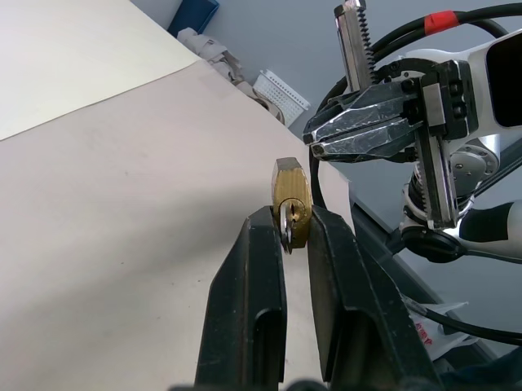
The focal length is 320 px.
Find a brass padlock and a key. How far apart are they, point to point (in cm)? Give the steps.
Brass padlock: pixel (291, 198), depth ~ 9.5 cm
Key: pixel (285, 226), depth ~ 9.1 cm
Difference in the image plane ~ 0.8 cm
Depth difference = 9.5 - 9.1 = 0.4 cm
Total distance = sqrt(difference in the image plane**2 + depth difference**2) = sqrt(0.8**2 + 0.4**2) = 0.9 cm
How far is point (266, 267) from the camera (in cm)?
6.8
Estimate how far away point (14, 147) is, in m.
0.234
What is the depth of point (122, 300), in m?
0.209
